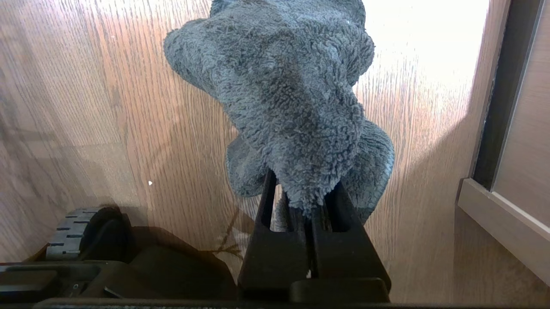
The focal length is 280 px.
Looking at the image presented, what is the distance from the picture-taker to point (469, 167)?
460 mm

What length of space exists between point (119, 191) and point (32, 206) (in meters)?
0.182

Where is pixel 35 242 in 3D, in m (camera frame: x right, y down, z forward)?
(-0.496, 0.171, 0.557)

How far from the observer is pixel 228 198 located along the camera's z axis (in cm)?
50.9

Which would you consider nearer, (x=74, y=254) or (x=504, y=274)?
(x=74, y=254)

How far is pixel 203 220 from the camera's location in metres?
0.529

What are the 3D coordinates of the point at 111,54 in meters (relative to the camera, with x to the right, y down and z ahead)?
(-0.254, -0.160, 0.415)

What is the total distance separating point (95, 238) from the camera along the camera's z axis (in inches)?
17.33

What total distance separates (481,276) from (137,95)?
28.93 inches

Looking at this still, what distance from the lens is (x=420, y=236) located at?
0.522 metres

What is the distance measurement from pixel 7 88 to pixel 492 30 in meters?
0.746

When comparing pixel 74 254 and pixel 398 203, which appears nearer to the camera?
pixel 74 254

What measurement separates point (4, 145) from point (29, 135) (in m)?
0.054

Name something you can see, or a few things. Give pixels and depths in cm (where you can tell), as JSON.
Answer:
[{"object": "pale plinth", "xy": [507, 206], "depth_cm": 38.3}, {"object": "base wheel", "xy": [68, 233], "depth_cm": 41.9}, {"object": "floor", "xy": [107, 107], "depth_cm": 44.8}, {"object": "dark grey-teal fuzzy cloth", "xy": [288, 86]}]

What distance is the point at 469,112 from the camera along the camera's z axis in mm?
426

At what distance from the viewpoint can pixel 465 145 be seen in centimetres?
44.7

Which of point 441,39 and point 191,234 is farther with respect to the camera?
point 191,234

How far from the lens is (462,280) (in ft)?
1.838
